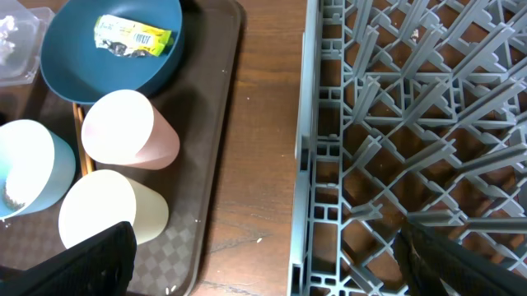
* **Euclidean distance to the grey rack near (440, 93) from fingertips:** 21.2 centimeters
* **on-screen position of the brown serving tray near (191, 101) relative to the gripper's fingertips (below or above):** above
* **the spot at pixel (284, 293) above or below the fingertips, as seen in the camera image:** below
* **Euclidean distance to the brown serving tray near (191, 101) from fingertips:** 28.7 centimeters
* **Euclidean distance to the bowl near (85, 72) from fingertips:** 40.6 centimeters
